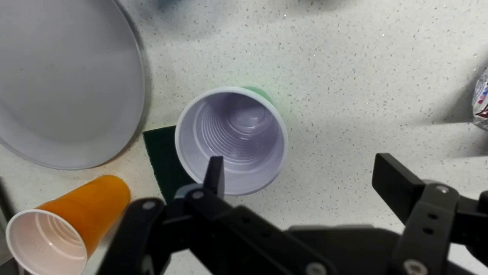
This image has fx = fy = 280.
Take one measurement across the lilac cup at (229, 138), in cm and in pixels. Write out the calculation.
Physical size ≈ 9.5 cm
Edges: (180, 116), (283, 163)
Apparent size = √((283 − 180)² + (163 − 116)²) = 113 px
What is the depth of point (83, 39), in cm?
34.2
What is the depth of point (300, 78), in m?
0.328
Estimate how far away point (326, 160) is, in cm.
35.5
